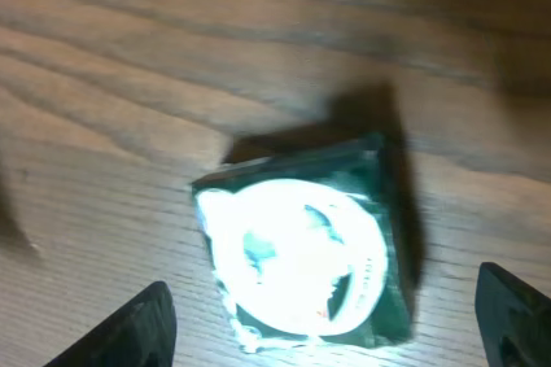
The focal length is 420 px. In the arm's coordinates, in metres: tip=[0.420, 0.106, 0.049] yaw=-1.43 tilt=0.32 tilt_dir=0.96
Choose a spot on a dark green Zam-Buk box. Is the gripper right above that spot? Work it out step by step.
Dark green Zam-Buk box: pixel (297, 212)
Where the gripper would land: (339, 246)
Gap right in the image ≈ -0.014 m
Gap up in the image ≈ 0.010 m
Image right, in the arm's axes = (cos(yaw), sin(yaw)) = (cos(-1.43), sin(-1.43)) = (0.140, -0.990)
Image up, in the arm's axes = (-sin(yaw), cos(yaw)) = (0.990, 0.140)
Move = gap right × image right + gap up × image up = -0.014 × (0.140, -0.990) + 0.010 × (0.990, 0.140) = (0.008, 0.015) m
Target = tip + move = (0.420, 0.106) + (0.008, 0.015) = (0.428, 0.121) m
Distance to move = √(0.008² + 0.015²) = 0.017 m
Lined up (within 0.02 m)? 0.017 < 0.02, so yes
